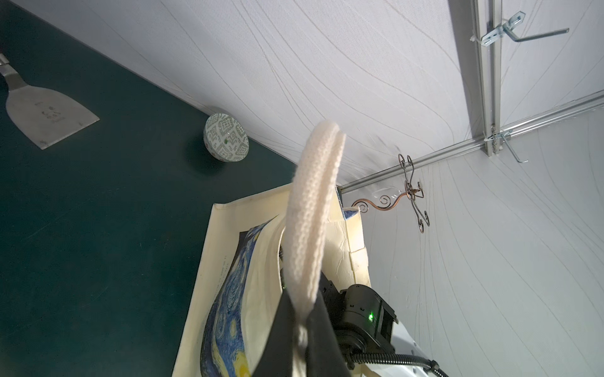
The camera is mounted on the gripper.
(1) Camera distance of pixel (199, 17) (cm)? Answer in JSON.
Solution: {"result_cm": 37.8}
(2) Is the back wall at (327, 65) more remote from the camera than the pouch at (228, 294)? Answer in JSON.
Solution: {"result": true}
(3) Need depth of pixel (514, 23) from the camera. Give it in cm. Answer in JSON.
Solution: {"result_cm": 34.3}
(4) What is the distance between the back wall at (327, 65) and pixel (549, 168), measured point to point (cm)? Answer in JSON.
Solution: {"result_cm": 73.4}
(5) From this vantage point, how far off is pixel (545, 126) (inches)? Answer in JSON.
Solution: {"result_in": 26.0}
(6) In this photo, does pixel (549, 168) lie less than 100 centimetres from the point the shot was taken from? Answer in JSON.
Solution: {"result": true}
